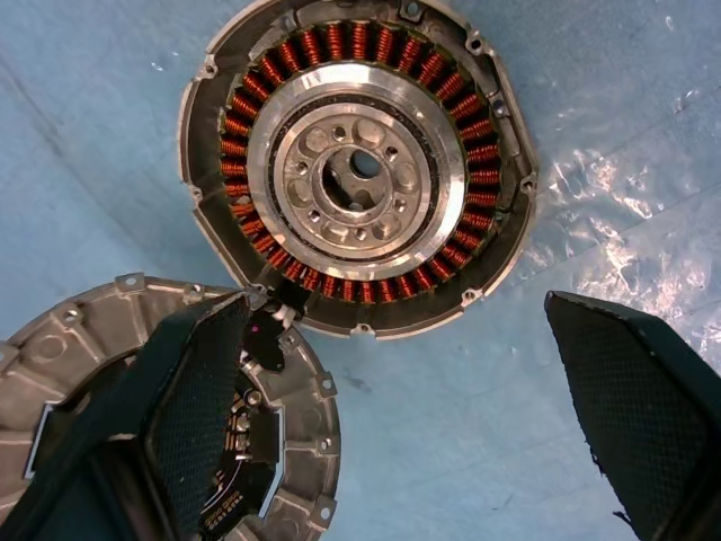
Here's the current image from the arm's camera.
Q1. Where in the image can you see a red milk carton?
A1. Not in this picture.

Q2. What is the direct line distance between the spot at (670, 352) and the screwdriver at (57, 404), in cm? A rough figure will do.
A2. Not found.

Q3. Where in the image do you see any housing, and how far from the camera (in cm)?
A3. (357, 167), 13 cm

